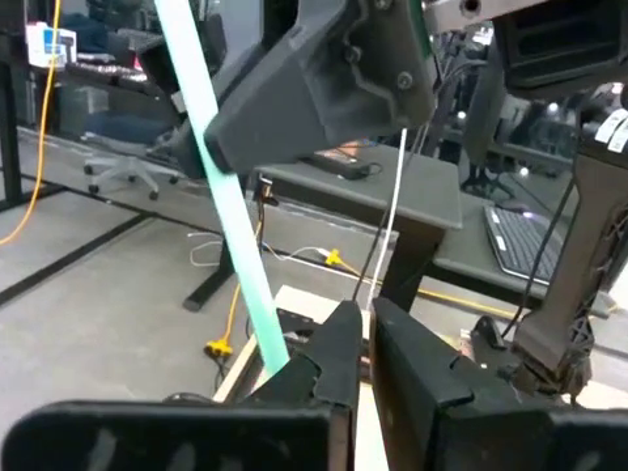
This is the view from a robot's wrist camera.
Input: the green pencil located at (x=223, y=196) or the spot at pixel (x=411, y=352) nearer to camera
Use a full sentence.
Output: In the comparison between the green pencil located at (x=223, y=196) and the spot at pixel (x=411, y=352), the closer to the camera is the spot at pixel (x=411, y=352).
Input: How far away from the viewer does the spot at pixel (x=441, y=315) sit? Use a full sentence.
Output: The depth at the spot at pixel (x=441, y=315) is 2.24 meters.
Input: Depth of the spot at pixel (x=213, y=144) from the viewer? Use a full sentence.
Output: The distance between the camera and the spot at pixel (x=213, y=144) comes out to 0.12 meters.
Input: Say how far the spot at pixel (x=411, y=352) is from the green pencil located at (x=223, y=196). Use a full sentence.
Output: The estimated distance from the green pencil located at (x=223, y=196) to the spot at pixel (x=411, y=352) is 0.07 meters.
